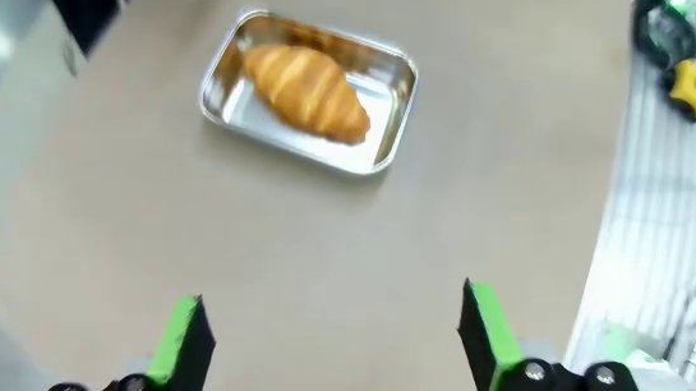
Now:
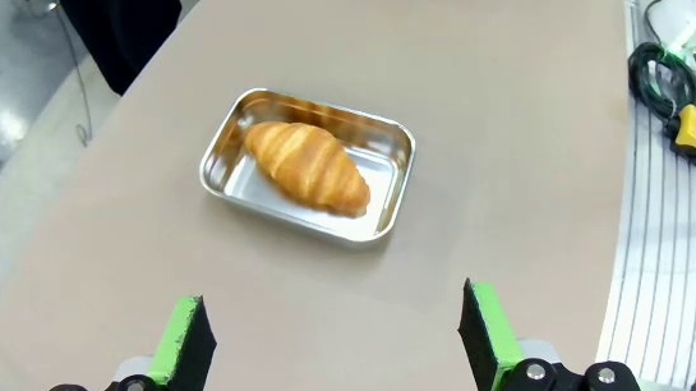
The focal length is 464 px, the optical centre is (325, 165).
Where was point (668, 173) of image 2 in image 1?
[660, 124]
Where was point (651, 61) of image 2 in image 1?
[652, 12]
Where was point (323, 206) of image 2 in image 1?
[322, 133]
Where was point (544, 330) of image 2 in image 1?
[534, 270]
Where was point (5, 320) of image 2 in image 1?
[0, 251]
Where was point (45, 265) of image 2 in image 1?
[39, 193]
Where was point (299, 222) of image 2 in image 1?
[298, 152]
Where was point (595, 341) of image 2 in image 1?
[581, 289]
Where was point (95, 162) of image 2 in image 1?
[89, 86]
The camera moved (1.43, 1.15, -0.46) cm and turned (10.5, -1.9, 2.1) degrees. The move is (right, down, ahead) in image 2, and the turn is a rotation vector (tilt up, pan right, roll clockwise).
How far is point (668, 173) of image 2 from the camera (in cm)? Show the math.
Match in image 1: (660, 124)
Lens distortion: too large to triangulate
Estimated depth ~ 61.7 cm
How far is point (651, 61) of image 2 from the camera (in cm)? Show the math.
Match in image 1: (652, 12)
Lens distortion: too large to triangulate
Estimated depth ~ 69.8 cm
